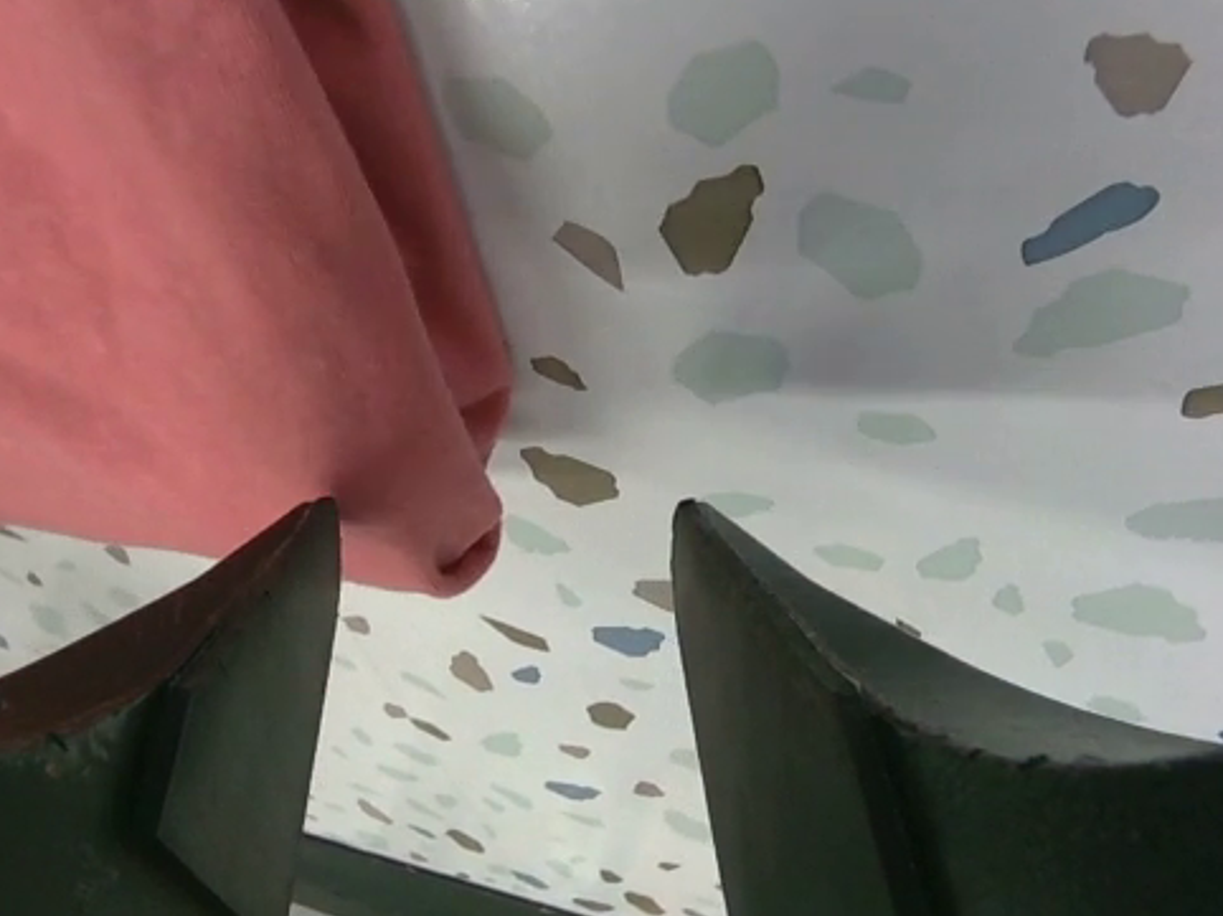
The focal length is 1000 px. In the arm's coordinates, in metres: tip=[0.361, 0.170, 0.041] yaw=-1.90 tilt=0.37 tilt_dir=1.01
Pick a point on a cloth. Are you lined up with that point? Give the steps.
Cloth: pixel (77, 237)
Spot straight below the gripper: (574, 376)
Gap right in the image ≈ -0.073 m
Gap up in the image ≈ 0.029 m
Image right, in the arm's axes = (cos(yaw), sin(yaw)) = (cos(-1.90), sin(-1.90)) = (-0.323, -0.946)
Image up, in the arm's axes = (-sin(yaw), cos(yaw)) = (0.946, -0.323)
Move = gap right · image right + gap up · image up = -0.073 · (-0.323, -0.946) + 0.029 · (0.946, -0.323) = (0.051, 0.060) m
New position = tip + move = (0.361, 0.170) + (0.051, 0.060) = (0.412, 0.230) m
Distance to move = √(0.051² + 0.060²) = 0.079 m
Lined up (within 0.02 m)? 0.079 ≥ 0.02, so no
